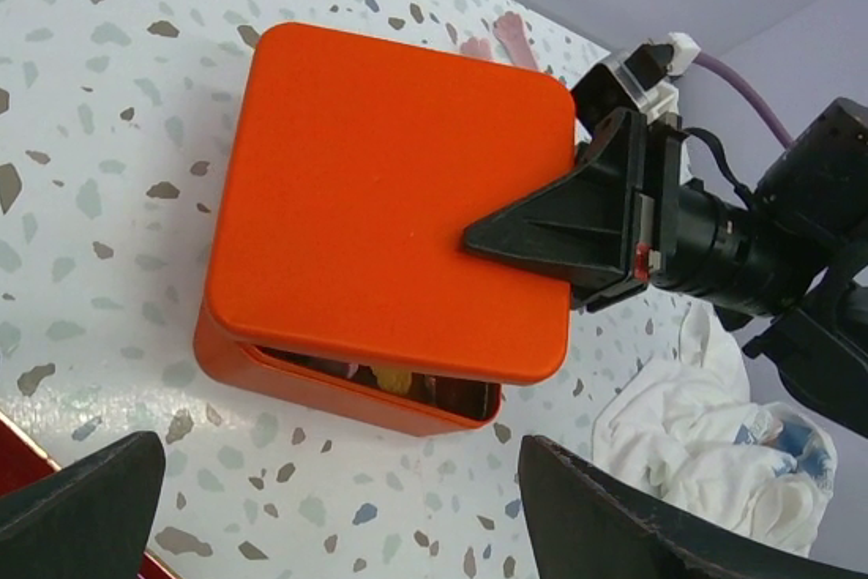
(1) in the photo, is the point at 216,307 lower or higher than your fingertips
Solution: higher
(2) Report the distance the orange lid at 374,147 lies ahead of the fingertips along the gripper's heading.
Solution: 214 millimetres
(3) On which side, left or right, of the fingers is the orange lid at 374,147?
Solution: right
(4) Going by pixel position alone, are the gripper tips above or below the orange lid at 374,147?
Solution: below
